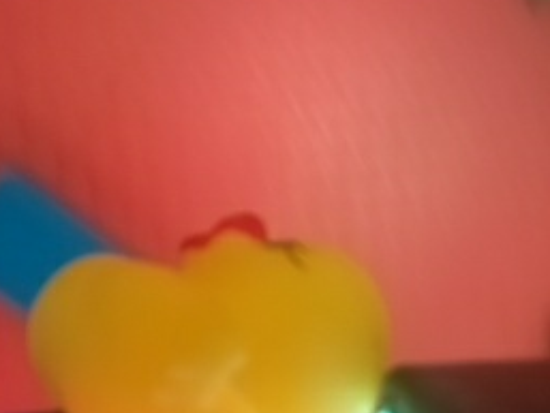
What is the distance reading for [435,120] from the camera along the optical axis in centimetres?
20.7

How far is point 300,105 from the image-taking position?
0.20 metres

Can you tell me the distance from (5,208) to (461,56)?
0.13 metres

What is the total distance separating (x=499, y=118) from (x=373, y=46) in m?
0.04

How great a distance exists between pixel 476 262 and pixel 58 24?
0.14m

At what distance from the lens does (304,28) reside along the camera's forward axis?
199 millimetres

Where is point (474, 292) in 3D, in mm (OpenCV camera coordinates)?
(60, 26, 215)

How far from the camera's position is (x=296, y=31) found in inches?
7.81

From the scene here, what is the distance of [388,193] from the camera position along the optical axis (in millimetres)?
208

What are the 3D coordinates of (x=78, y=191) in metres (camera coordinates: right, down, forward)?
(-0.055, -0.004, 0.194)

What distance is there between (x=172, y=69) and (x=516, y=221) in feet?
0.36

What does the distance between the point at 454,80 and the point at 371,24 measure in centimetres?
2.9

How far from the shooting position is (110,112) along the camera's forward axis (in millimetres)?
193

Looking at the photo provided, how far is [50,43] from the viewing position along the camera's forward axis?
18.9 centimetres

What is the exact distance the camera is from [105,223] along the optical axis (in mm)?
196

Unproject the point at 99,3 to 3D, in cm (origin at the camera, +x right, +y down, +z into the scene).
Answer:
(-4.7, -5.5, 18.9)

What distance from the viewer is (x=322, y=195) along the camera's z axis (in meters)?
0.20
